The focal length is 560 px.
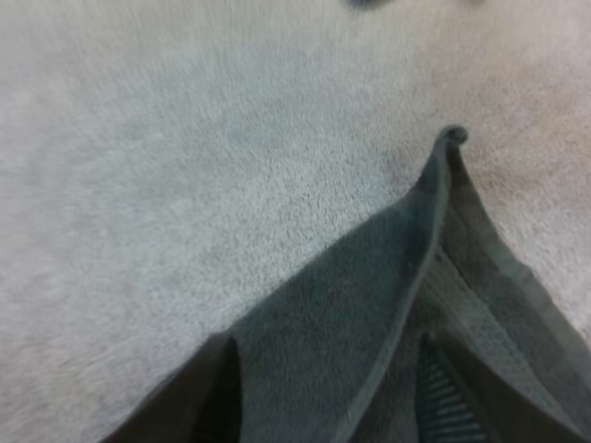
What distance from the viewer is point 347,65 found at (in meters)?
0.398

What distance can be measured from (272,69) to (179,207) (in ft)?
0.401

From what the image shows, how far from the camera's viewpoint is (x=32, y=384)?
0.259 metres

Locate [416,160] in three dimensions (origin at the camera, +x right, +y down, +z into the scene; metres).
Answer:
(0.073, -0.048, 0.381)

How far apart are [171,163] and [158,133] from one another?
0.069 ft

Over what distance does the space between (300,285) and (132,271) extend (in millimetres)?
87

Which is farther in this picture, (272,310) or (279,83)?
(279,83)

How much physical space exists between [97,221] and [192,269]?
2.18 inches

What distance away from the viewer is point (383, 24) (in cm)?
42.6

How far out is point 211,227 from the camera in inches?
12.43

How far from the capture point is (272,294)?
0.297m

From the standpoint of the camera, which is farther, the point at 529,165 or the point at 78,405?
the point at 529,165

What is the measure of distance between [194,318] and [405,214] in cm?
14.3

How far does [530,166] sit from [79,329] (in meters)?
0.318

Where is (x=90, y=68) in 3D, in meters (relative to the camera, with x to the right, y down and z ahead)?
(-0.129, -0.096, 0.334)

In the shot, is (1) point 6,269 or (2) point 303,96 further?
(2) point 303,96

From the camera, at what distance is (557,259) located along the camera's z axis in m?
0.379

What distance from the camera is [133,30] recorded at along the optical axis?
0.354 m

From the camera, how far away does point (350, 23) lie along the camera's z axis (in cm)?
41.6

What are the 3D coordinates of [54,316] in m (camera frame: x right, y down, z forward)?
(-0.122, 0.041, 0.273)

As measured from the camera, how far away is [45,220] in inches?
11.43
